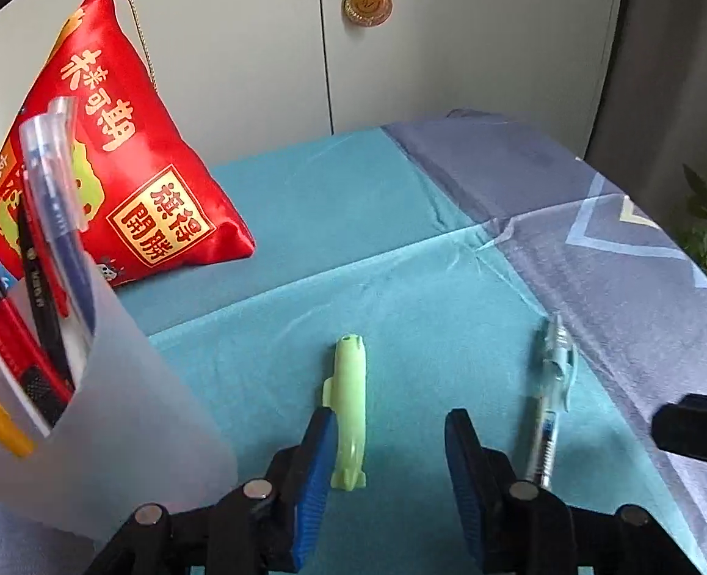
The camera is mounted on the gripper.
The red triangular cushion @ (114, 170) appears at a camera distance of 0.15 m.
The distance from the camera to the frosted cup @ (96, 427) is 0.06 m.
The depth offset of the medal @ (367, 2) relative to the light green pen @ (350, 409) is 0.25 m.
From the lens, the point at (555, 85) is about 0.54 m away.
Of the point at (343, 472) and the point at (520, 149), the one with the larger depth is the point at (520, 149).
The z-distance from the camera to the point at (374, 480) is 0.13 m.
The z-distance from the camera to the point at (274, 308) is 0.19 m.
In camera coordinates, the point at (614, 70) has a depth of 0.54 m.
